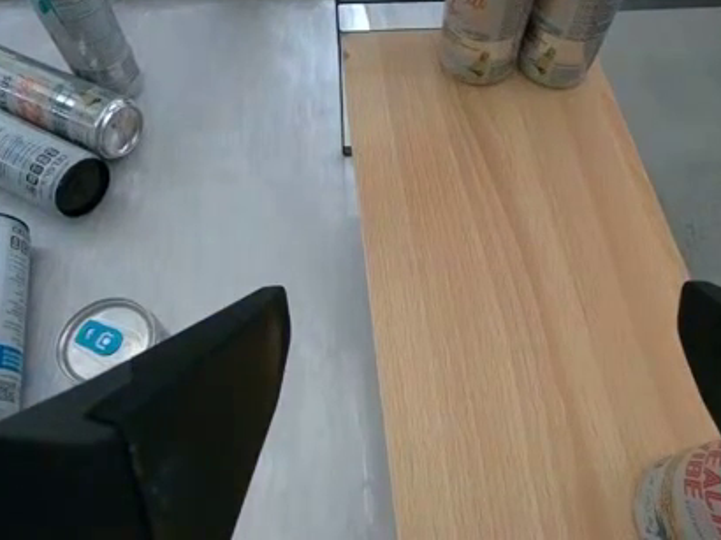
> Give the along-axis distance from the fingertip plane to the red-marked can at (x=713, y=496).
about 2.7 inches
> How far should you strafe to line up with the red-marked can at (x=713, y=496)?
right 3.8 inches
> State the up/down offset of the red-marked can at (x=713, y=496) from the gripper's pointing line in the gripper's frame.
down 4.7 inches
